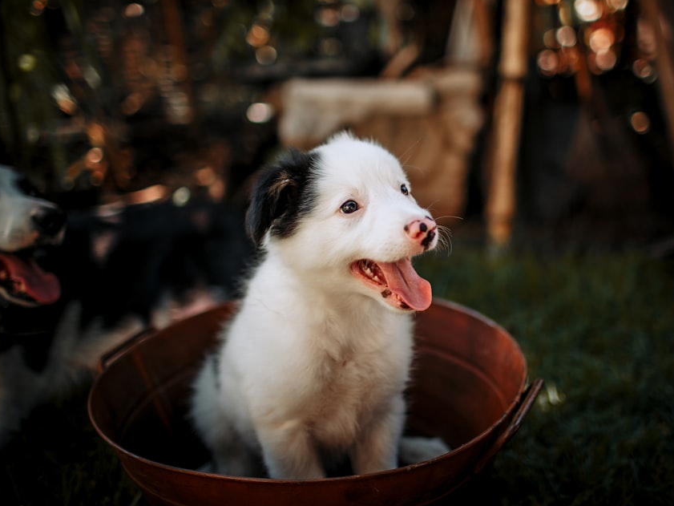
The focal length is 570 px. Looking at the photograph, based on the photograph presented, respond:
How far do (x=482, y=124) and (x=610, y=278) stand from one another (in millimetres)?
1606

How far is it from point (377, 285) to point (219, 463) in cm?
99

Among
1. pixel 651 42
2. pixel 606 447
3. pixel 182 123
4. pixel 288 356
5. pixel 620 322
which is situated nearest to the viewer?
pixel 288 356

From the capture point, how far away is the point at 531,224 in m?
4.11

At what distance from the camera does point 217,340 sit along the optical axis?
7.56 feet

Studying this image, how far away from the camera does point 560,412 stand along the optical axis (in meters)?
2.32

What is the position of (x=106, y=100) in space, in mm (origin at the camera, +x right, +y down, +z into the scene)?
(-1818, -1210, 4615)

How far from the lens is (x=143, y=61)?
491cm

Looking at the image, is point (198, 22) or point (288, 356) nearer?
point (288, 356)

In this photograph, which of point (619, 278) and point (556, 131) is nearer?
point (619, 278)

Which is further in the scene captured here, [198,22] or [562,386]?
[198,22]

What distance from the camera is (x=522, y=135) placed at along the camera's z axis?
3.96 m

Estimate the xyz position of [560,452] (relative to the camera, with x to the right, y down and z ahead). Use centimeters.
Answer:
(83, 74, 208)

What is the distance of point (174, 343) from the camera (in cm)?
223

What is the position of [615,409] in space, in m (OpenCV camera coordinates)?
(1.16, 0.65, 2.30)

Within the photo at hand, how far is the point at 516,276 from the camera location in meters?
3.38

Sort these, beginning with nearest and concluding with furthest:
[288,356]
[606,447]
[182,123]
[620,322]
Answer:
[288,356] < [606,447] < [620,322] < [182,123]

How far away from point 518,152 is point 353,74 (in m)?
1.87

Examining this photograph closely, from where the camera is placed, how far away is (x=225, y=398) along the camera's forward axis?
6.17 ft

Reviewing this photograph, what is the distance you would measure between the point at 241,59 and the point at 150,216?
259 centimetres

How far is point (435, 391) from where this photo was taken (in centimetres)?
229

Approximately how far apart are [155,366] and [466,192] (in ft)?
10.2

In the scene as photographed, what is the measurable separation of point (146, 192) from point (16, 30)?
67.4 inches
